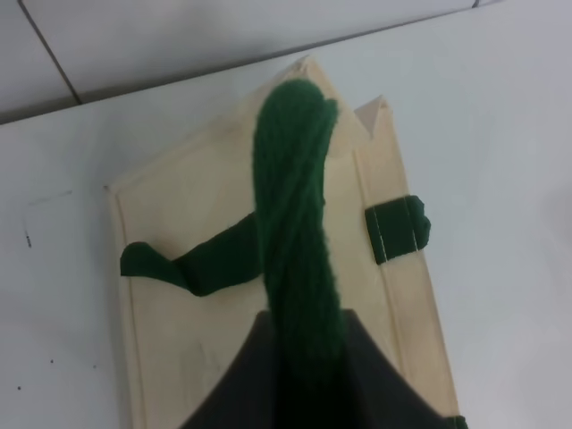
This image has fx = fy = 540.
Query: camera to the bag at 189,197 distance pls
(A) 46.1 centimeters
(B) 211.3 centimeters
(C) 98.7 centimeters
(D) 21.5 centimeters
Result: A
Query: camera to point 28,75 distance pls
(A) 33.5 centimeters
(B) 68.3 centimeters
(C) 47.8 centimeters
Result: C
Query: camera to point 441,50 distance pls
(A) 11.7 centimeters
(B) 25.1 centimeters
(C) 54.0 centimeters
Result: C
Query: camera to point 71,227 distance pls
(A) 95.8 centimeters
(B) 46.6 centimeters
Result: B
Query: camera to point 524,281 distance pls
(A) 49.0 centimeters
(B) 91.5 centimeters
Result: A
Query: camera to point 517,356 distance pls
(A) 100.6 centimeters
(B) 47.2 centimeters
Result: B
